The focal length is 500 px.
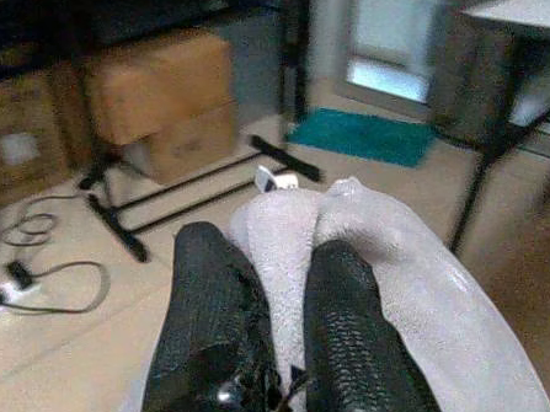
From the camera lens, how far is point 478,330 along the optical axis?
0.344 feet

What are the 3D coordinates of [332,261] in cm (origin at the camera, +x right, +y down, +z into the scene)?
(0.9, 0.8, 7.7)

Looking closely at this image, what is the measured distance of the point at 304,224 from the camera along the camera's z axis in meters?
0.085

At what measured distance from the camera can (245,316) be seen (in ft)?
0.221

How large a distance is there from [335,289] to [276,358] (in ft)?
0.042

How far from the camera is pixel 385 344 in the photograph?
0.065 meters

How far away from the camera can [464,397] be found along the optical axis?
95 mm

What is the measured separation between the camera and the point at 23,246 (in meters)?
1.330

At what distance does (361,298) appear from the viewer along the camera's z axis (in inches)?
2.80

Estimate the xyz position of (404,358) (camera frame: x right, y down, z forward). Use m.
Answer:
(0.016, 0.019, 0.065)

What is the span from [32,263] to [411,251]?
4.433 ft

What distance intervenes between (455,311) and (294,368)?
0.162 feet

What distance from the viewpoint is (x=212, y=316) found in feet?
0.216

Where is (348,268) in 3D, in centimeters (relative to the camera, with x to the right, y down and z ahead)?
(1.1, 0.9, 7.6)

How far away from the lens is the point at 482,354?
102 mm
